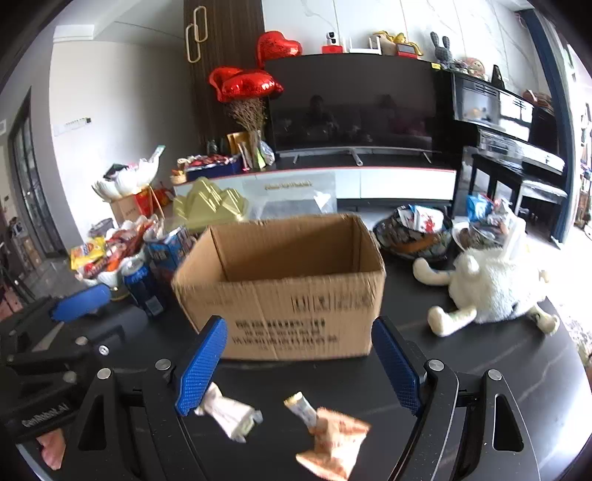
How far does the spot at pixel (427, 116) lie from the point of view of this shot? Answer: Approx. 1.226 metres.
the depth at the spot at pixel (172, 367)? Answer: Approx. 0.071 metres.
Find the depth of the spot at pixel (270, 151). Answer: Approx. 1.464 metres.
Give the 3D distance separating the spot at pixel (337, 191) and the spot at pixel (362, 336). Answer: Approx. 1.212 metres.
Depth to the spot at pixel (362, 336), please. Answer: Approx. 0.261 metres.
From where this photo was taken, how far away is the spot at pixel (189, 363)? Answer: Approx. 0.075 metres.
